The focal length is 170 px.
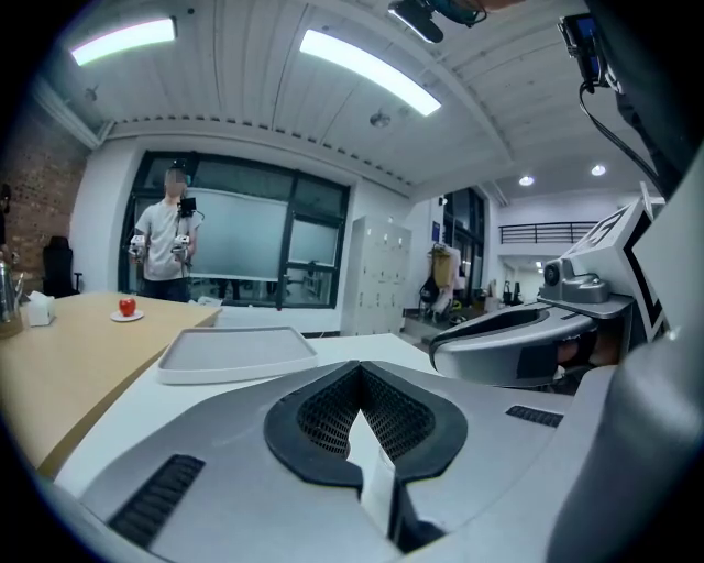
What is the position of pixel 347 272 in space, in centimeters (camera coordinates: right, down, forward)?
(-16.4, -11.7, 251.2)

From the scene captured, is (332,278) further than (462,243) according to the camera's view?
No

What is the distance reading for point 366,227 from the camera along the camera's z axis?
2199 mm

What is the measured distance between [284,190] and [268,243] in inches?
34.83

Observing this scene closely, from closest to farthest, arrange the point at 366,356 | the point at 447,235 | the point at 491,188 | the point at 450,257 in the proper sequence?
the point at 366,356
the point at 450,257
the point at 447,235
the point at 491,188

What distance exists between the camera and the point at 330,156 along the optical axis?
2166 millimetres

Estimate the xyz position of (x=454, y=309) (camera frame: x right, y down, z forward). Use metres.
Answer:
(2.111, 0.649, 3.302)

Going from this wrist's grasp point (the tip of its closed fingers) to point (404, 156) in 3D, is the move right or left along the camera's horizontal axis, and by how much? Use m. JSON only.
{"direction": "right", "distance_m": 0.698}

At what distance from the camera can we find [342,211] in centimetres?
279.2

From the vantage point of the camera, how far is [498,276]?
242.02 inches

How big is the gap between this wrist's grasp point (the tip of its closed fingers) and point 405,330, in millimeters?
3216

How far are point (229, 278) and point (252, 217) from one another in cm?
95.4

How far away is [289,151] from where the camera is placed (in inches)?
75.41

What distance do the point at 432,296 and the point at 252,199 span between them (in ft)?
11.178

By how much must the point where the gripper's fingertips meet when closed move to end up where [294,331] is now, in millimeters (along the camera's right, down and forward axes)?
(-241, 137, 463)

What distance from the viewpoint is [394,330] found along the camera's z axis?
2581mm

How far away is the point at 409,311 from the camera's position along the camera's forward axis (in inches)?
129.47

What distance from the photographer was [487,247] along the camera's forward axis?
5470 millimetres

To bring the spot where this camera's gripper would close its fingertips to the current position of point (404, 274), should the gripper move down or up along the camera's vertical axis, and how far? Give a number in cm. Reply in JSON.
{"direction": "up", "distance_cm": 14.0}

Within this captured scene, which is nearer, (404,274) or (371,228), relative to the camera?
(371,228)

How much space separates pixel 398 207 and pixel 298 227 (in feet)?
6.157

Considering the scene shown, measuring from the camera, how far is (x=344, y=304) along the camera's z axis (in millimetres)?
2493

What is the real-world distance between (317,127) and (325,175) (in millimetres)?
801

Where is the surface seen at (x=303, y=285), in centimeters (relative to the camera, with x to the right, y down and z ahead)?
(-88.8, 9.0, 261.9)

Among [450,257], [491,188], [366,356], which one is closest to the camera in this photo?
[366,356]

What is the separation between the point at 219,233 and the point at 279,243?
89.8 centimetres
